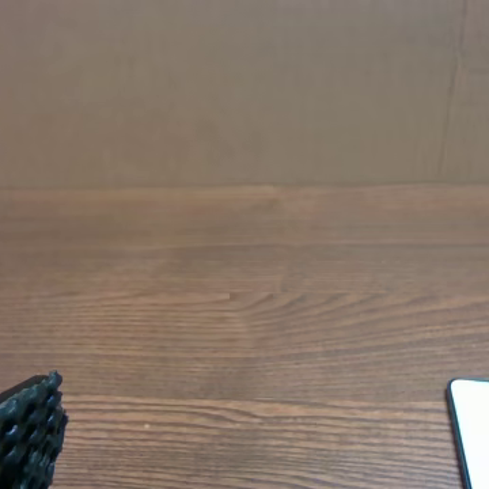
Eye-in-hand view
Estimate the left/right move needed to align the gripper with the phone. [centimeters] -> 12.1 cm right
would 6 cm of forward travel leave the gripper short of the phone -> yes
